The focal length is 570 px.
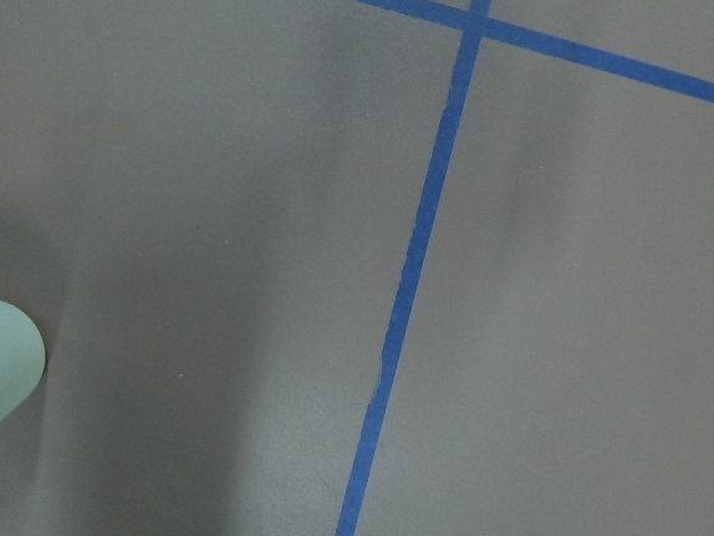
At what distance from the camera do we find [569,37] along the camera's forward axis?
0.993 feet

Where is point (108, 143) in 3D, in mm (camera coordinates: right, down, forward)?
(-125, -63, 293)

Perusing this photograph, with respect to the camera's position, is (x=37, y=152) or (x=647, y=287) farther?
(x=647, y=287)

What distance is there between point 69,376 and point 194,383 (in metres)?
0.064

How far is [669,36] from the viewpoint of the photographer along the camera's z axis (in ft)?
1.002

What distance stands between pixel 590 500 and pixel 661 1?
0.276m

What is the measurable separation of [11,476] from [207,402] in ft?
0.353

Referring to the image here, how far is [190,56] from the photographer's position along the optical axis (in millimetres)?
293

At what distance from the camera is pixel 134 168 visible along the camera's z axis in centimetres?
29.5

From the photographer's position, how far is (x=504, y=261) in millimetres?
308

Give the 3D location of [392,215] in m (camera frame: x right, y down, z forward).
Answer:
(0.019, -0.028, 0.303)

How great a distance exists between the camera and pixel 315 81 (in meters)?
0.297

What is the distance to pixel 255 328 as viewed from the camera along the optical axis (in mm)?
303

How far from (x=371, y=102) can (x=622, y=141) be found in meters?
0.137

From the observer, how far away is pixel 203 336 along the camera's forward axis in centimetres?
30.1

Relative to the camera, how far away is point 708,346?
0.317 m

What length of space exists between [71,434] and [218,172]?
157 mm

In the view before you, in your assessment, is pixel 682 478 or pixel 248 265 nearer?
pixel 248 265

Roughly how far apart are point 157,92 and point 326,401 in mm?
182

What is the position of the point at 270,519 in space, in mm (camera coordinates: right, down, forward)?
(-47, 136, 310)
